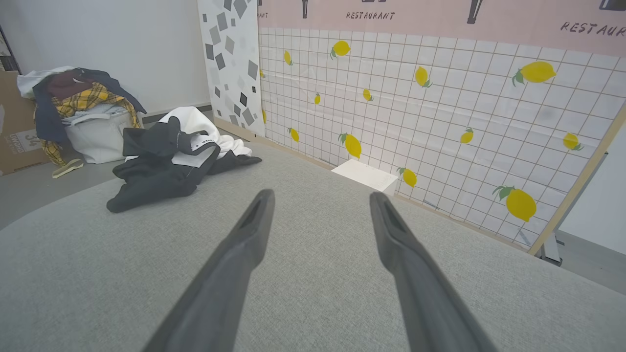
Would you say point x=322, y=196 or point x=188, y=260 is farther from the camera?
Point x=322, y=196 lies farther out.
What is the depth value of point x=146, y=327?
Somewhere near 206 mm.
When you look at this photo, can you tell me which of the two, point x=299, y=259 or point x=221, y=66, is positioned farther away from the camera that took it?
I think point x=221, y=66.
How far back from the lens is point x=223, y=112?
Close to 1487 mm.
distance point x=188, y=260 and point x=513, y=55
My estimate is 785 mm.
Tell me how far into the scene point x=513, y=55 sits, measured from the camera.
It's about 554 mm away.
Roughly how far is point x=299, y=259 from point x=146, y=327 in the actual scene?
Around 152 mm, point to point.
